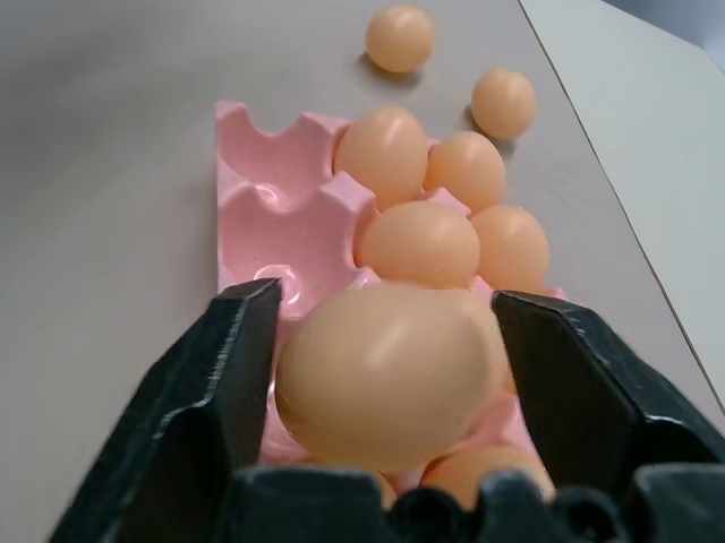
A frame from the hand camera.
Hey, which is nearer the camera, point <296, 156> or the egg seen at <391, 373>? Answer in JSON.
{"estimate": "egg seen at <391, 373>"}

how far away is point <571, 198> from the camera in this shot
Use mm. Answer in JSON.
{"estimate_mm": 300}

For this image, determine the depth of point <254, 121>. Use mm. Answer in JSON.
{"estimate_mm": 223}

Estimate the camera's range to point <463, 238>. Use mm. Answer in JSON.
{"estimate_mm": 158}

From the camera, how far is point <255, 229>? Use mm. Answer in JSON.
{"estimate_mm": 163}

